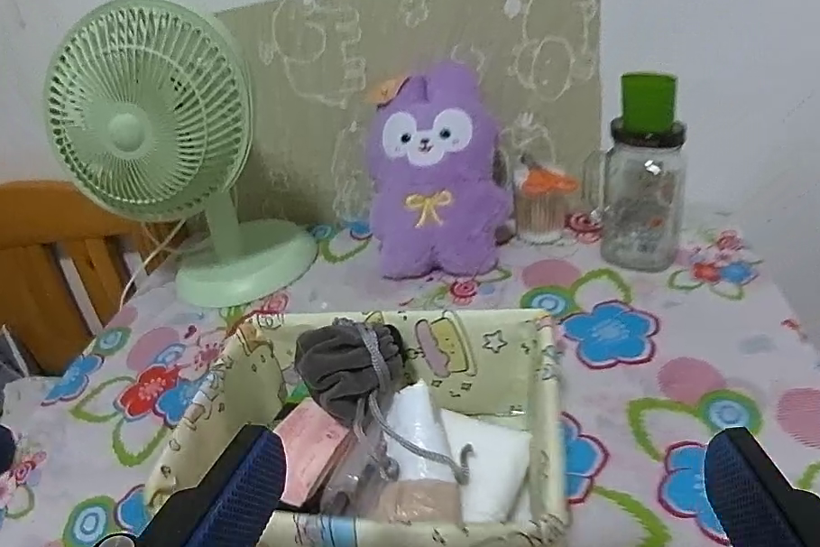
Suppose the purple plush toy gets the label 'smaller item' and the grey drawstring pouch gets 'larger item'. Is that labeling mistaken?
yes

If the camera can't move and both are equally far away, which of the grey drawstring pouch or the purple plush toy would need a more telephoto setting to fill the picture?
the grey drawstring pouch

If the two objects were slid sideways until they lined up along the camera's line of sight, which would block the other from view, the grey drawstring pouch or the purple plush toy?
the grey drawstring pouch

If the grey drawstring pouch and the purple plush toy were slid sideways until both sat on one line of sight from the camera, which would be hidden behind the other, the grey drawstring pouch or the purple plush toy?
the purple plush toy

